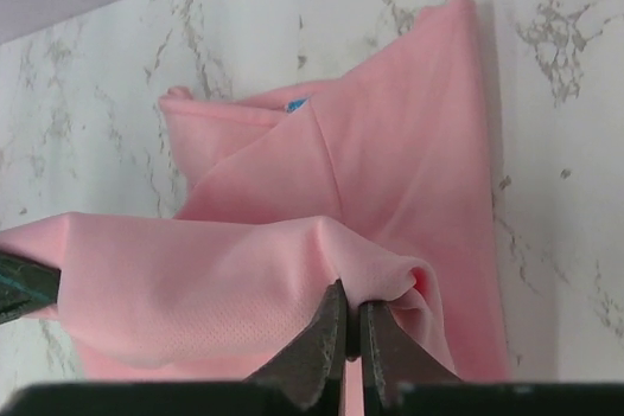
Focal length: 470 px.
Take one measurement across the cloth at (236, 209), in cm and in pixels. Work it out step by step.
Actual span ~ 21.1 cm
Edges: (20, 227), (490, 188)
Span in pixels = sqrt((490 - 20)**2 + (227 - 188)**2) = 472 px
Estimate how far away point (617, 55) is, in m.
0.207
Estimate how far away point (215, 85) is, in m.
0.317
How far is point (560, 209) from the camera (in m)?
0.212
